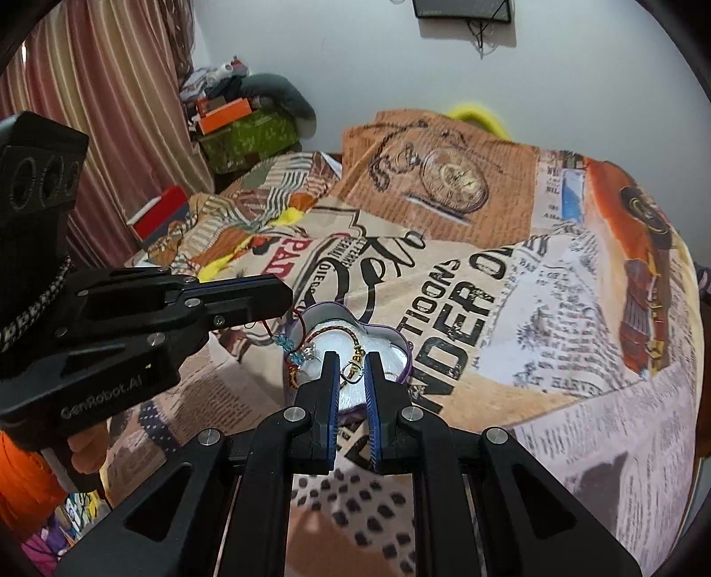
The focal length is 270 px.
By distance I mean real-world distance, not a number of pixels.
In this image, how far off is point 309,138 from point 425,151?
1.365m

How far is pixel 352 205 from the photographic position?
45.6 centimetres

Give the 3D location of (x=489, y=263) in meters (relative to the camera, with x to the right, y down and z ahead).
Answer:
(0.147, -0.031, 0.253)

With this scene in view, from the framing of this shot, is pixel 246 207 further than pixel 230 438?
Yes

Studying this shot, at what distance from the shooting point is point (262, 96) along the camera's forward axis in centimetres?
114.0

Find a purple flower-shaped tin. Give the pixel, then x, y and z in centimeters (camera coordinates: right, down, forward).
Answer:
[401, 344], at (4.1, 3.8, 19.9)

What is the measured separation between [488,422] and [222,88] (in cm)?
163.0

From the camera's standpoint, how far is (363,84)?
3.591 feet

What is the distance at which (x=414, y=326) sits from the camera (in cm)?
23.6

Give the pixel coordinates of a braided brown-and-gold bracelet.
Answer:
[337,330]

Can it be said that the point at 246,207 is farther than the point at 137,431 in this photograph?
Yes

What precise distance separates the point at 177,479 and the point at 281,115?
171.2 cm

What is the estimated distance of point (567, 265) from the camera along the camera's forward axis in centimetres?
23.3

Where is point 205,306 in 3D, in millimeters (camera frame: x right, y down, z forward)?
(-58, 5, 102)

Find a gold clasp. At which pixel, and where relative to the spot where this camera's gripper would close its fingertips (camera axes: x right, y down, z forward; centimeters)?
(352,372), offset (0.3, 2.3, 7.1)

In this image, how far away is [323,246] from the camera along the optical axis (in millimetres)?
313

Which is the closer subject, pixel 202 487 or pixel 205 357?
pixel 202 487

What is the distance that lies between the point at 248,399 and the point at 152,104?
5.983ft

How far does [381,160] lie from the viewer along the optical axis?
17.52 inches

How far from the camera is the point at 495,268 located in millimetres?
249
